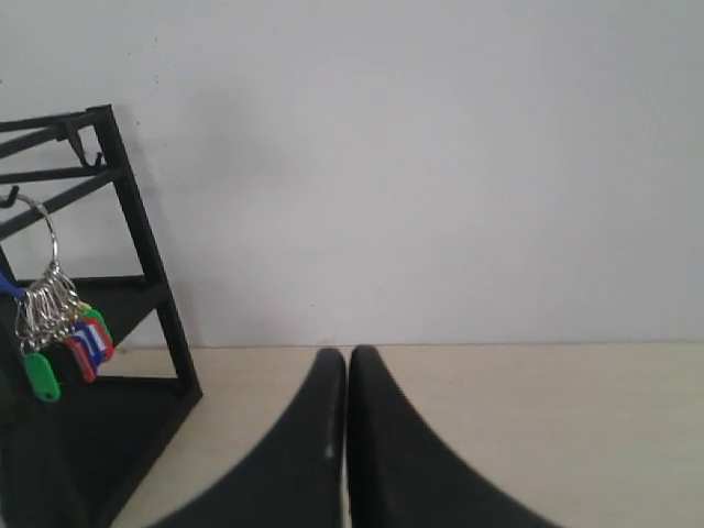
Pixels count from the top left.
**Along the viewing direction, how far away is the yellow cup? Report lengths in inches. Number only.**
not in view

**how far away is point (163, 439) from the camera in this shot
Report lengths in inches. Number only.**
25.6

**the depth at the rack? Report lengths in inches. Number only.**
24.9

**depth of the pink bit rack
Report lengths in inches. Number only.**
not in view

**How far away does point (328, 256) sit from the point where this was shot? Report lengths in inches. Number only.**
28.8

